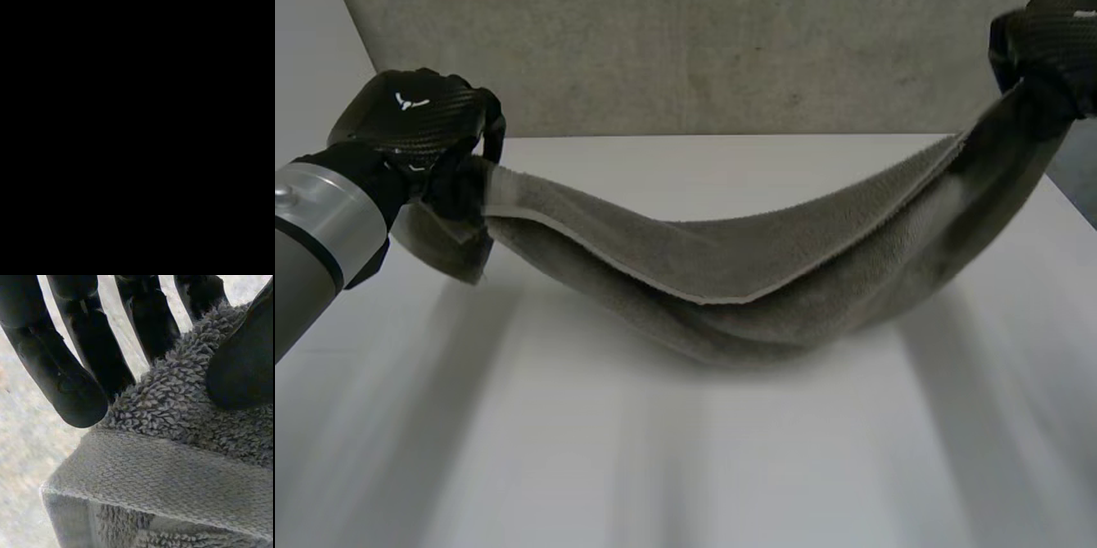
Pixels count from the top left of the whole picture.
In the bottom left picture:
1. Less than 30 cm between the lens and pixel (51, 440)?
nope
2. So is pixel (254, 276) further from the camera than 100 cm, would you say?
nope
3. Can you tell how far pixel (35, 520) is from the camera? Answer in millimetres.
about 642 mm
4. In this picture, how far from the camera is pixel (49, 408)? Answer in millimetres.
about 649 mm
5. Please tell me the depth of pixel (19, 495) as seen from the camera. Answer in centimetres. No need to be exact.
about 64 cm
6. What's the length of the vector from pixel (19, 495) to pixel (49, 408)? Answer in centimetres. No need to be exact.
about 17 cm
